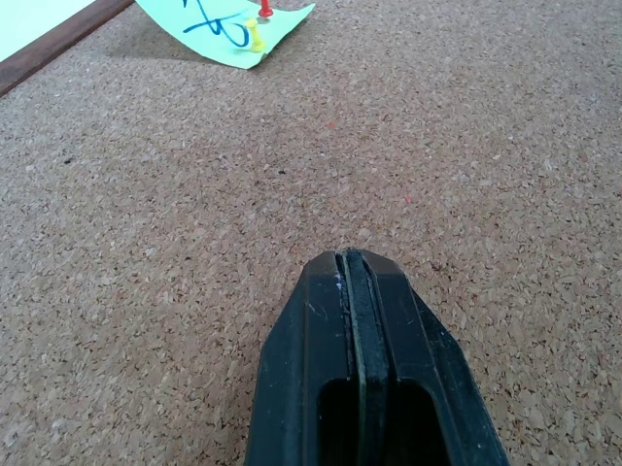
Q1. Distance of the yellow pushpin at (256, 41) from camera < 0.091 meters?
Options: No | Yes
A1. No

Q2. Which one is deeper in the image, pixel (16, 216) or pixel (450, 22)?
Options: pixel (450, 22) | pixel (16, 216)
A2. pixel (450, 22)

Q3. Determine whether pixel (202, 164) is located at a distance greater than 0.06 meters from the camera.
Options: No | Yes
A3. Yes

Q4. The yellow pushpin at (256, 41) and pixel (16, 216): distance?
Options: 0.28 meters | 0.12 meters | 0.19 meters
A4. 0.12 meters

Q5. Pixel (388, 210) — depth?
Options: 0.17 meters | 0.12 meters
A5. 0.12 meters

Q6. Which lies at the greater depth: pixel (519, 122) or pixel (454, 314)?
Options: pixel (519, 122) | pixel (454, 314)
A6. pixel (519, 122)

